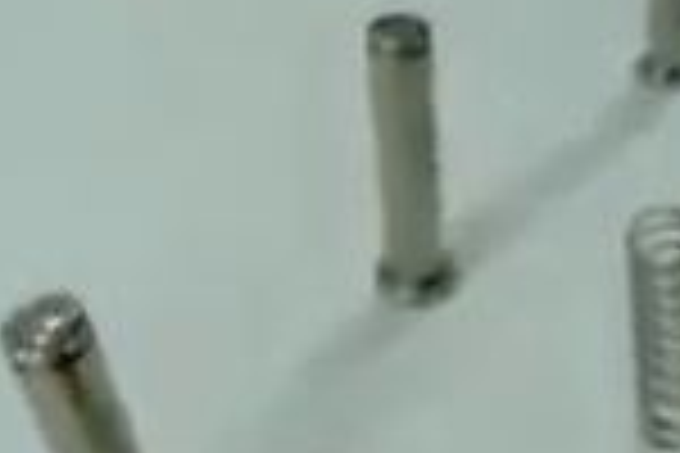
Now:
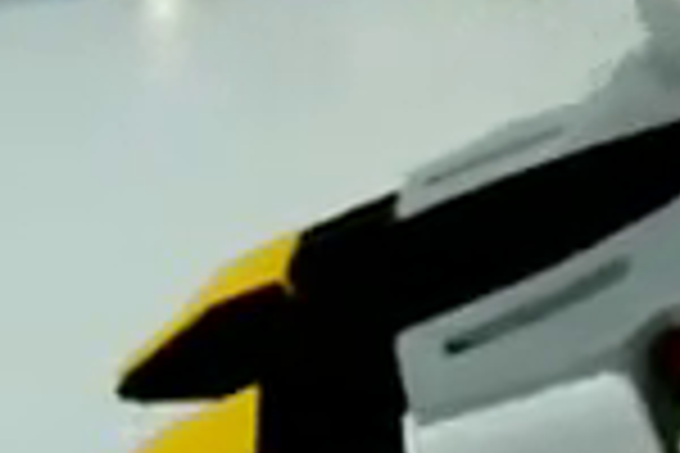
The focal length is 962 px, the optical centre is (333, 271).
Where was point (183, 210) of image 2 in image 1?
out of view
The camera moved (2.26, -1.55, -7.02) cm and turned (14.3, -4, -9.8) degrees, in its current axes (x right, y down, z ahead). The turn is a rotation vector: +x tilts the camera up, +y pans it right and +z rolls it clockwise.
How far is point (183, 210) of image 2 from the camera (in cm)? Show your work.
In image 1: out of view, so can't triangulate
Depth ≈ 47.7 cm
